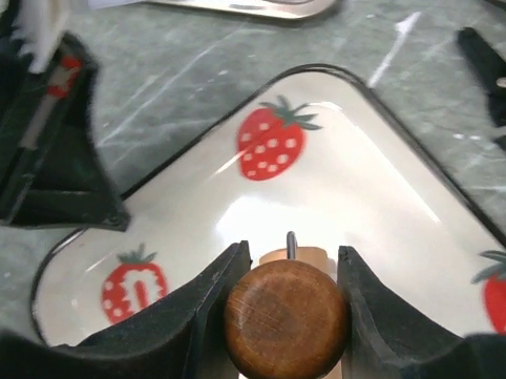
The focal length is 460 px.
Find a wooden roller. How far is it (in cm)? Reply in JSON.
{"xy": [285, 307], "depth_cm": 9.7}
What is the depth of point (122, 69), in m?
0.346
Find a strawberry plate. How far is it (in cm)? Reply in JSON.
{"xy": [310, 165], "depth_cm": 30.6}
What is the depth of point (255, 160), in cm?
31.1
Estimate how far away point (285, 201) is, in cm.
30.2
